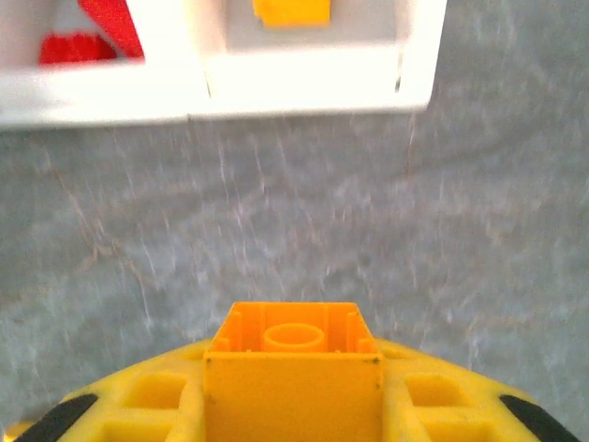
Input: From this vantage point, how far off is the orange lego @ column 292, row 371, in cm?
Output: around 6.4 cm
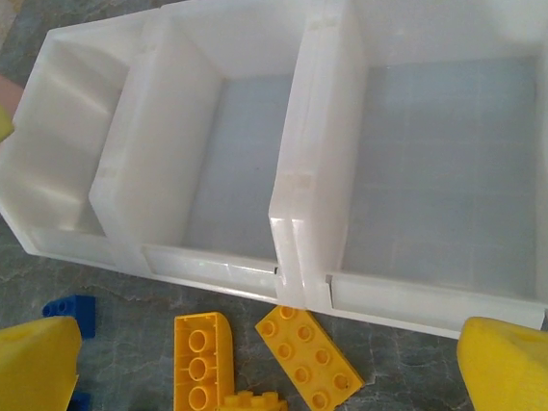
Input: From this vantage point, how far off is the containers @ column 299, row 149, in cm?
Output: around 18.0 cm
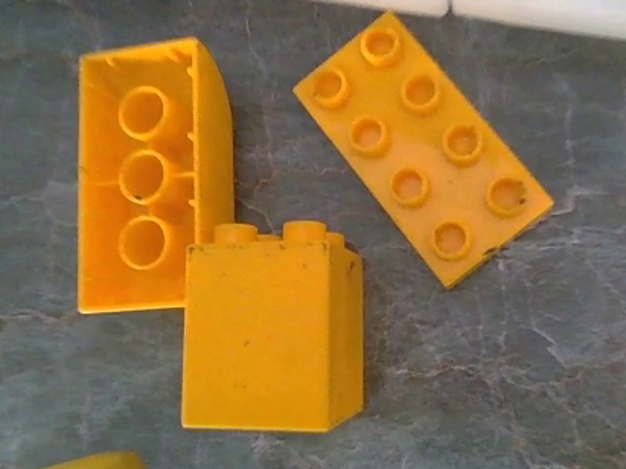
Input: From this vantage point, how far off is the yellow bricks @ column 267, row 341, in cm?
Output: around 12.3 cm
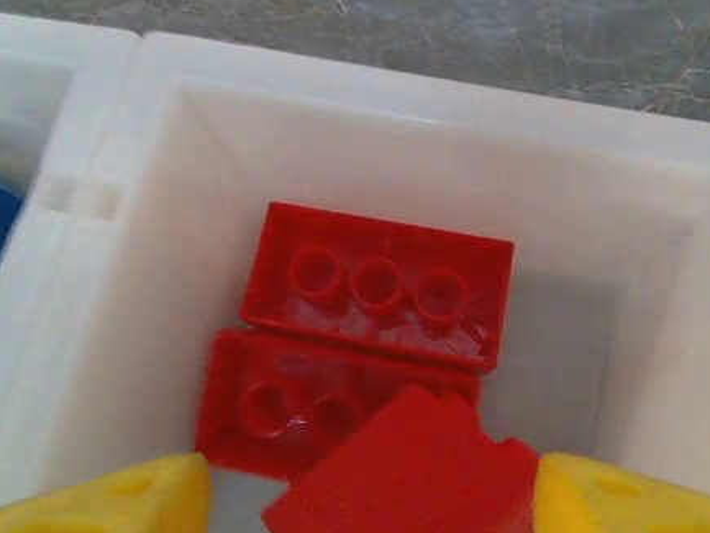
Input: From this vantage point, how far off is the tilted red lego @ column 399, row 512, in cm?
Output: around 11.0 cm
